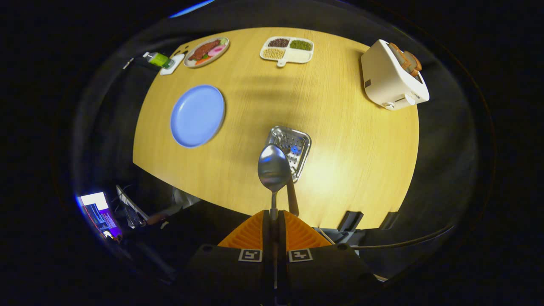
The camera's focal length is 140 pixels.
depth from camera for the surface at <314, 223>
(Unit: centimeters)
32.7
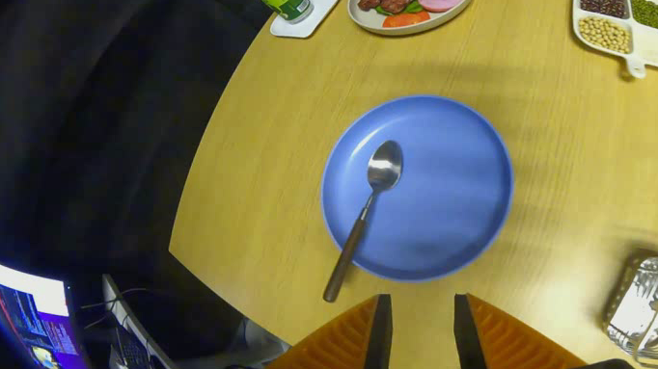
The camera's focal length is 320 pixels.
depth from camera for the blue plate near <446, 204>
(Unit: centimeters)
29.8
